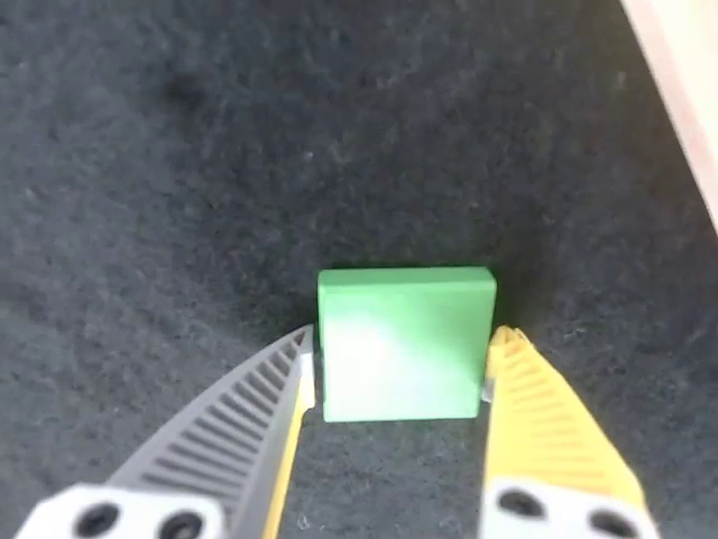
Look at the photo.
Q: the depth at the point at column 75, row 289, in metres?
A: 0.105 metres from the camera.
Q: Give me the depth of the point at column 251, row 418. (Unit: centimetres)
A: 9.2 centimetres, roughly.
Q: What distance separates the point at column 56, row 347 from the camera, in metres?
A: Maybe 0.112 metres.
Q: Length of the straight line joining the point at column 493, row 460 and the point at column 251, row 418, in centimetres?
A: Somewhere around 4.2 centimetres.
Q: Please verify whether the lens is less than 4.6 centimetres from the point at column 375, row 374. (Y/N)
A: N.
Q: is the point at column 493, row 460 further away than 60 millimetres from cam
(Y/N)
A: Y.
